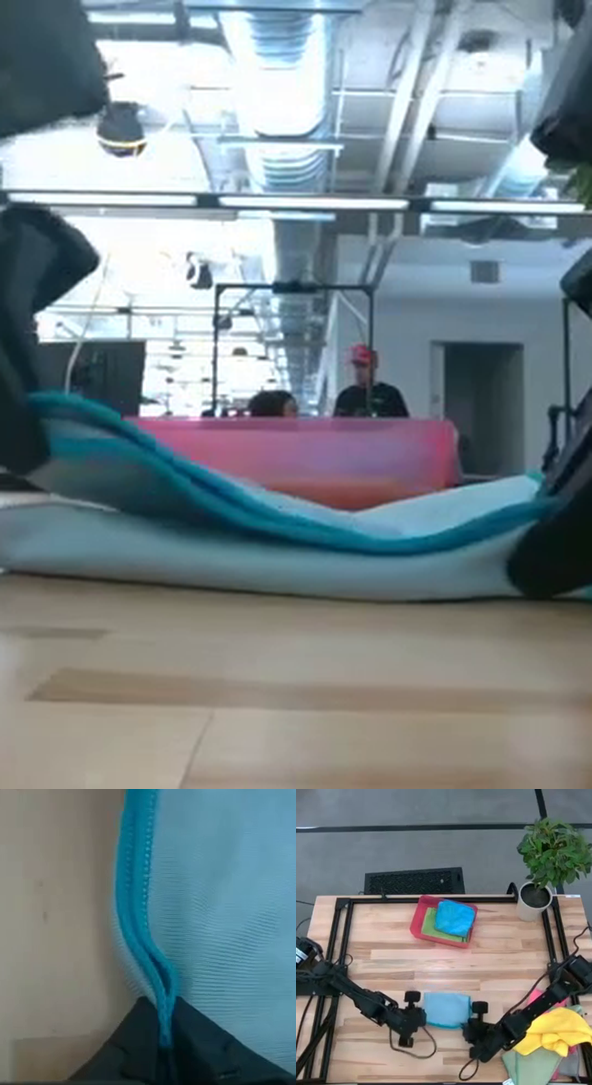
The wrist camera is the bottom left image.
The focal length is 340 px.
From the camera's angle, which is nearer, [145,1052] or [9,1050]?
[145,1052]

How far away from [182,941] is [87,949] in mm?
35

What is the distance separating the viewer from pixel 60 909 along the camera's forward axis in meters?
0.12

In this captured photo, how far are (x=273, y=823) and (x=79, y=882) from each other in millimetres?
99

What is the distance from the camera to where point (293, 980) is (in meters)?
0.14

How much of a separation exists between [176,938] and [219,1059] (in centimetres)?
6.6

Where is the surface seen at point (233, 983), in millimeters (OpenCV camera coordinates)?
(31, 17, 127)

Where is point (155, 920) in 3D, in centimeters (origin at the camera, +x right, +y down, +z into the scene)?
(0.3, -0.6, 12.9)

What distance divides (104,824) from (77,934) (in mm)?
52

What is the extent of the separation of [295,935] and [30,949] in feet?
0.35

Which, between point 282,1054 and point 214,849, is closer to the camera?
point 282,1054

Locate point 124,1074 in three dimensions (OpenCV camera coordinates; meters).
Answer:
(-0.004, 0.024, 0.060)

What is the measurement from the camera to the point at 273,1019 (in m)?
0.13

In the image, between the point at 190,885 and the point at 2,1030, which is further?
the point at 190,885

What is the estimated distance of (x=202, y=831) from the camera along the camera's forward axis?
153 mm

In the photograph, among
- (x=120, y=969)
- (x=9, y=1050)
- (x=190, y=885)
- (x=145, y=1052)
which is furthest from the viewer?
(x=190, y=885)

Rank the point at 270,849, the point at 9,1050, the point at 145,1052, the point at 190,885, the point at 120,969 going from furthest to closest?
the point at 270,849 → the point at 190,885 → the point at 120,969 → the point at 9,1050 → the point at 145,1052

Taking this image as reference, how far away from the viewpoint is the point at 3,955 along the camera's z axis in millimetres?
107

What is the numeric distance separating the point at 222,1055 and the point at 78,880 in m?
0.08

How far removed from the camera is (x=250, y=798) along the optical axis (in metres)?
0.17

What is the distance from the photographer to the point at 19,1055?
0.315ft

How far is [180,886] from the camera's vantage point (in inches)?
5.45

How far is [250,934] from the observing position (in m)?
0.14
